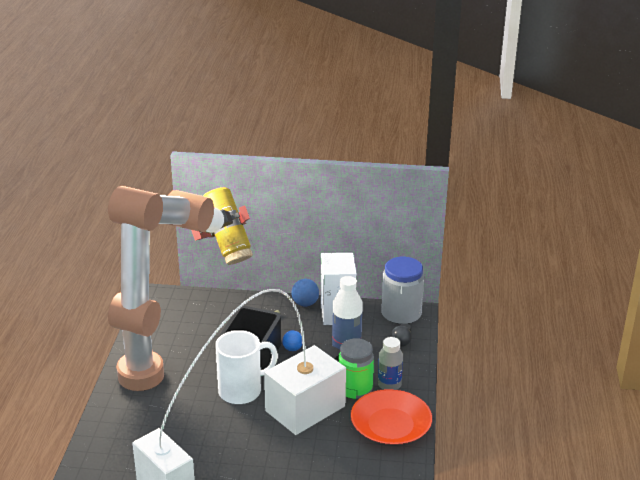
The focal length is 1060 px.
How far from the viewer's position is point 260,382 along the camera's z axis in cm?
194.0

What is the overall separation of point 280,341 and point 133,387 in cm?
29.9

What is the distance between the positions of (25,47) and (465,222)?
2.76 meters

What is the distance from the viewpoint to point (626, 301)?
3665mm

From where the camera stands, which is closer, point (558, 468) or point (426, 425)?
point (426, 425)

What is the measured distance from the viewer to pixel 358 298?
6.478 ft

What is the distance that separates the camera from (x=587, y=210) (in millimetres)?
4190

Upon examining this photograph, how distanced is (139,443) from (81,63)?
4.02 meters

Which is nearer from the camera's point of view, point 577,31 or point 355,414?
point 355,414

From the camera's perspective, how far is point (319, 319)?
7.016ft

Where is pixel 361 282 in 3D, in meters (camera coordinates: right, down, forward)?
(0.102, 0.105, 2.616)

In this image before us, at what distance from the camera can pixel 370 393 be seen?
1913 millimetres

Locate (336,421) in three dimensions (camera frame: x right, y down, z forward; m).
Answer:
(0.029, 0.322, 1.881)

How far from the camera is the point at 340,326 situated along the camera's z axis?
198.7 cm

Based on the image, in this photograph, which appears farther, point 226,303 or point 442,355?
point 442,355

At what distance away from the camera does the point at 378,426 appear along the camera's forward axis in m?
1.86

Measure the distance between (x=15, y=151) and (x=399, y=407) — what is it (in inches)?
123.25
